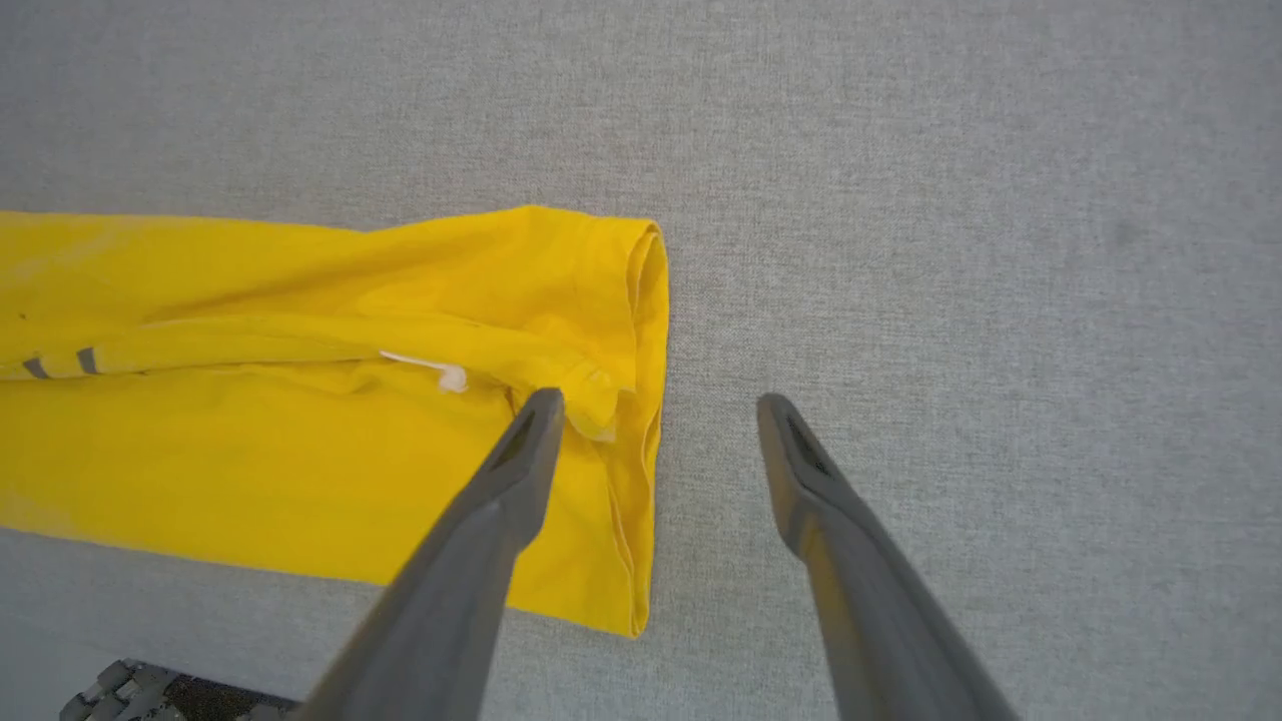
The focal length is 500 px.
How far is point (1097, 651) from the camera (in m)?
0.146
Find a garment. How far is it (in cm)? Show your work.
Location: (268, 374)
Edge pixels: (313, 574), (336, 229)
Size in pixels = √((336 − 313)² + (574 − 229)²) = 346 px
Physical size ≈ 12.5 cm
Depth = focal length × physical size ÷ size in pixels = 500 × 12.5 ÷ 346 = 18.1 cm
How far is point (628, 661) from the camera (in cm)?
16.3
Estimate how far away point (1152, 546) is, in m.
0.147
